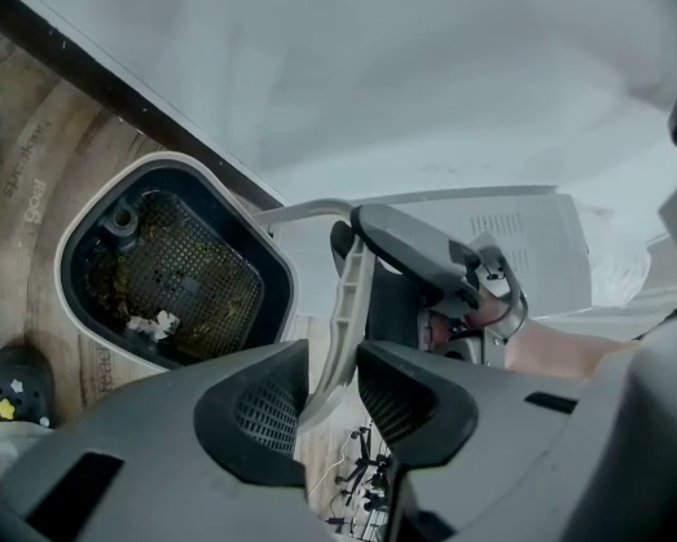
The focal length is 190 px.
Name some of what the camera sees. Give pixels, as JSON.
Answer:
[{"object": "rounded container", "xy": [206, 249]}, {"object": "shoe", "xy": [18, 384]}]

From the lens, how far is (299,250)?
510mm

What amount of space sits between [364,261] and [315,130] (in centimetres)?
27.0

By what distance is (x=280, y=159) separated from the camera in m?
0.338

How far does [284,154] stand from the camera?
324 millimetres

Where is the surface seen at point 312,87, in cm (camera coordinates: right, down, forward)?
(-3.2, -23.6, 18.8)

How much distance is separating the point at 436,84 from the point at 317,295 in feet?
1.539

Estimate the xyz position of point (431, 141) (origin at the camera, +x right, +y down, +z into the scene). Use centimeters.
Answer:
(15.7, -21.1, 26.6)

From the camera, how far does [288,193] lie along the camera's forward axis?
464 mm

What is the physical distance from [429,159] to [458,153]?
0.182 ft

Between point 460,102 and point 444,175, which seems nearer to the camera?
point 460,102

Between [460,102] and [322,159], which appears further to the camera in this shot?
[322,159]

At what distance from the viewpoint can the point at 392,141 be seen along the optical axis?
10.97 inches

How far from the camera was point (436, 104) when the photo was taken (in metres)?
0.196

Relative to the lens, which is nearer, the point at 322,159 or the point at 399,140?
the point at 399,140

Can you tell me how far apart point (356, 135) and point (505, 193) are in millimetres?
350

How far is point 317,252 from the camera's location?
48.9cm

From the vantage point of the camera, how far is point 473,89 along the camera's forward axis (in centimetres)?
16.1
